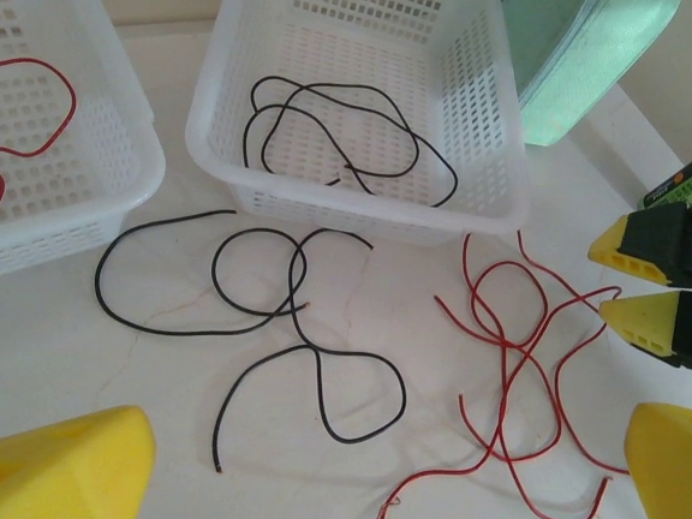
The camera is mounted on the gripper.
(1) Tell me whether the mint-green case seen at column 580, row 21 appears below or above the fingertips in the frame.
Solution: above
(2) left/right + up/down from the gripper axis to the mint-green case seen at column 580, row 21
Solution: right: 164 millimetres and up: 78 millimetres
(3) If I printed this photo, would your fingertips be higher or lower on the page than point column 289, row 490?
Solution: higher
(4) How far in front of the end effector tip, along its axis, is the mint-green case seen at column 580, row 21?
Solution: around 372 millimetres
